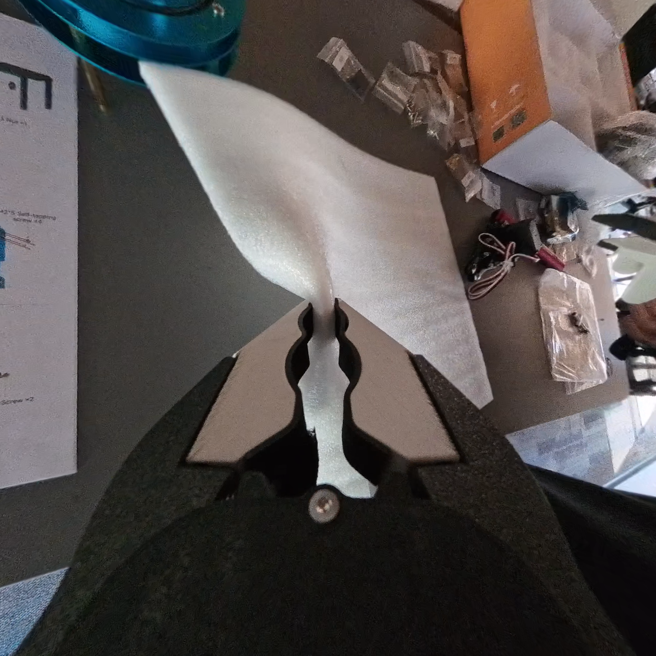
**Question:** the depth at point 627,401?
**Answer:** 2984 mm

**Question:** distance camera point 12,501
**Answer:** 150 mm

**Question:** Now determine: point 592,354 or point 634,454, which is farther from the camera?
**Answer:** point 634,454

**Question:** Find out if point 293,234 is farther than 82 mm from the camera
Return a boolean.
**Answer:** true

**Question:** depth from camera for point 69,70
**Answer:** 185 mm

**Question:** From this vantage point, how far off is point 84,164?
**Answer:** 183 mm

